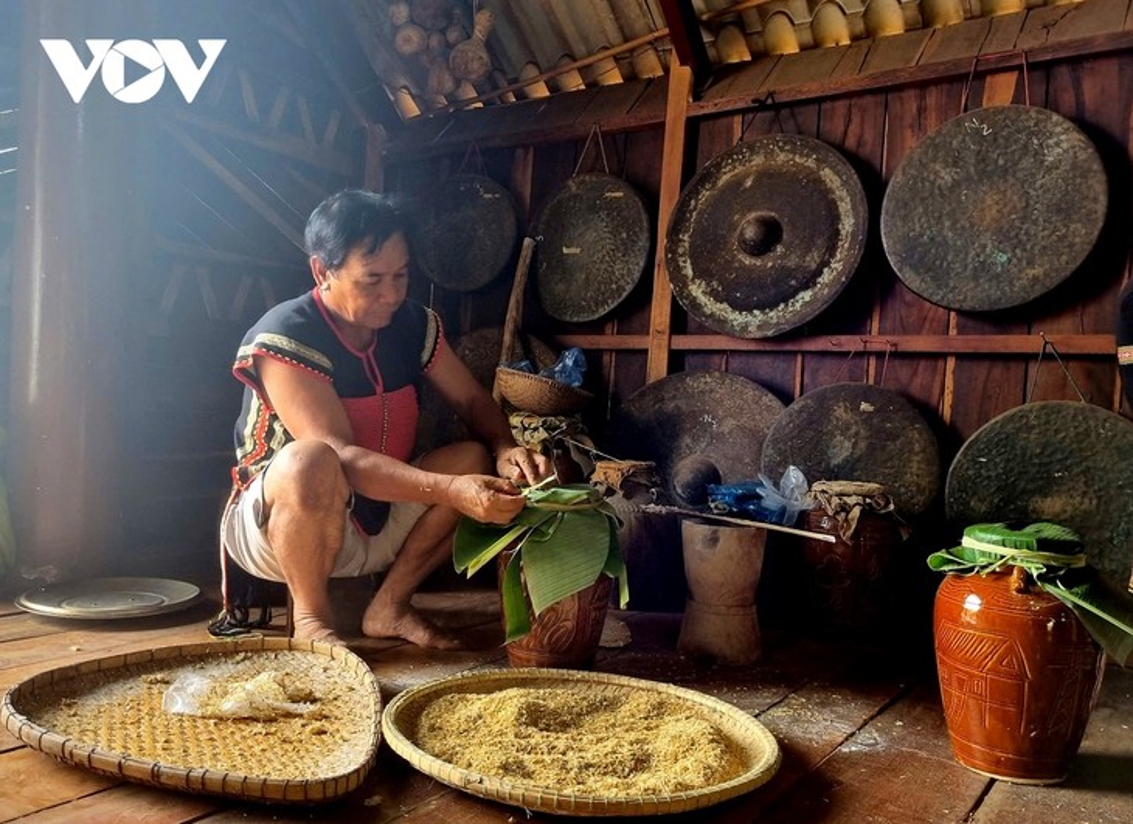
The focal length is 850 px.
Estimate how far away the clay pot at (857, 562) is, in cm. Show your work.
Endpoints: (865, 510), (865, 630)
True size ≈ 36.7 cm
Size in pixels = 630 − 510 = 120 px
Depth = focal length × true size ÷ size in pixels = 850 × 36.7 ÷ 120 = 260.0 cm
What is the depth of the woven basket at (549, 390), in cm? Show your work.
Endpoints: (495, 382), (588, 404)
True size ≈ 36.8 cm
Size in pixels = √((588 − 495)² + (404 − 382)²) = 96 px
Depth = focal length × true size ÷ size in pixels = 850 × 36.8 ÷ 96 = 325.8 cm
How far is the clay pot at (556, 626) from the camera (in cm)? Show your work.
Endpoints: (507, 656), (612, 597)
True size ≈ 29.0 cm
Size in pixels = √((612 − 507)² + (656 − 597)²) = 120 px
Depth = focal length × true size ÷ size in pixels = 850 × 29.0 ÷ 120 = 205.4 cm
